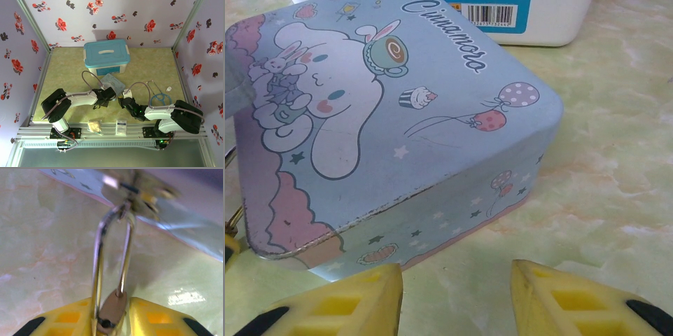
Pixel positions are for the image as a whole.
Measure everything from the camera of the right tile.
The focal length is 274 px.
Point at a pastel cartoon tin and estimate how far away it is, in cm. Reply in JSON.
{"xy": [401, 119], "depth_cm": 11.5}
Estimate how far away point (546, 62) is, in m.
0.25
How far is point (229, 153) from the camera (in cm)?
21.0
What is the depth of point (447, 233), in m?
0.14
